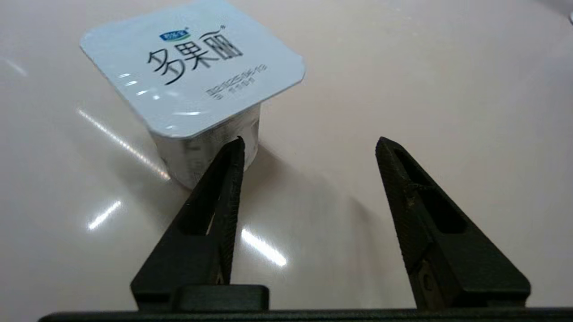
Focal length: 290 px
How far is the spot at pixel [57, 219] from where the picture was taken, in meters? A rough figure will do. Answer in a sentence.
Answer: Measured from the camera, the spot at pixel [57, 219] is 0.14 m away.
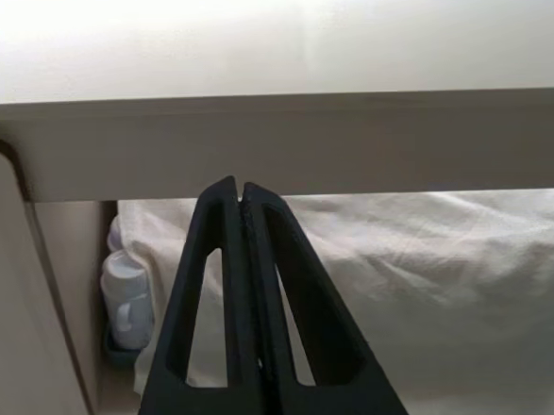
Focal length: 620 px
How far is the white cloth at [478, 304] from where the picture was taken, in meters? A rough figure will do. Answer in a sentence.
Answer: Measured from the camera, the white cloth at [478, 304] is 0.81 m away.
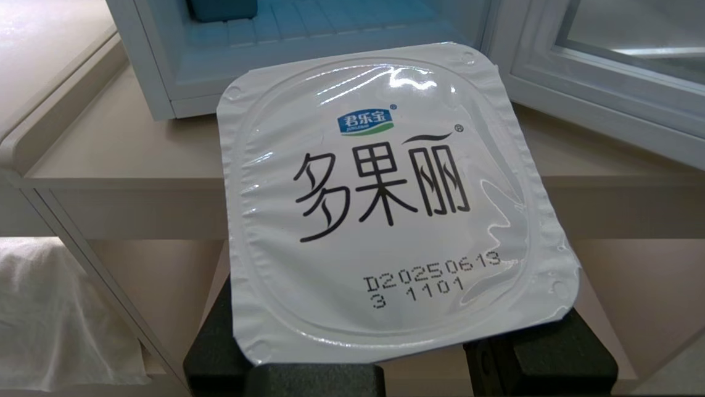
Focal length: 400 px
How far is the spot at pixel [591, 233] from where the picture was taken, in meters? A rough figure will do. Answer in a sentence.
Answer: Measured from the camera, the spot at pixel [591, 233] is 0.43 m away.
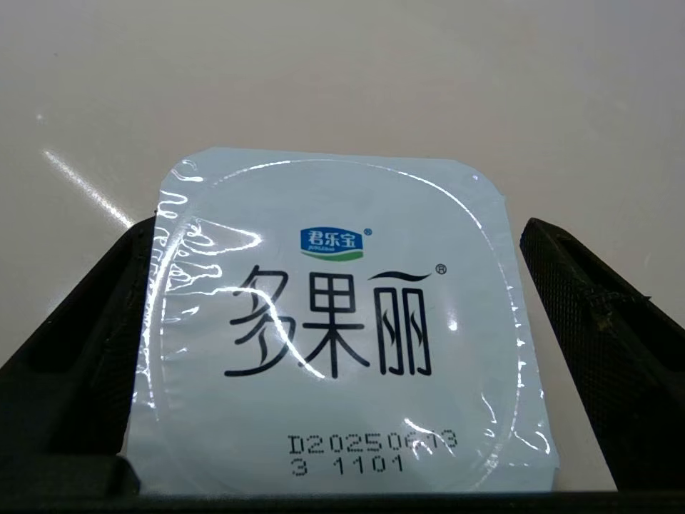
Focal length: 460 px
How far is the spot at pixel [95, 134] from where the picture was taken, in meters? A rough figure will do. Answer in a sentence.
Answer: Measured from the camera, the spot at pixel [95, 134] is 0.17 m away.
